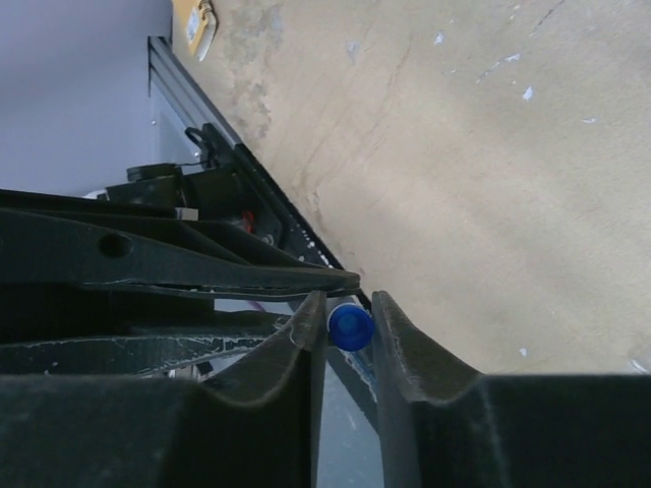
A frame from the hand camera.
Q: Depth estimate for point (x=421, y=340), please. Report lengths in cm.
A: It's about 9.7 centimetres away.
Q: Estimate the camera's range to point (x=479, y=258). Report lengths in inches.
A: The depth is 11.6 inches.
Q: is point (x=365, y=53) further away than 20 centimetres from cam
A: Yes
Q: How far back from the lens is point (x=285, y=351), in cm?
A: It's 9.1 centimetres away.
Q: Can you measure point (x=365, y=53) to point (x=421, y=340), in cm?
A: They're about 28.4 centimetres apart.
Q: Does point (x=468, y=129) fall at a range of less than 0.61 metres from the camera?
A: Yes
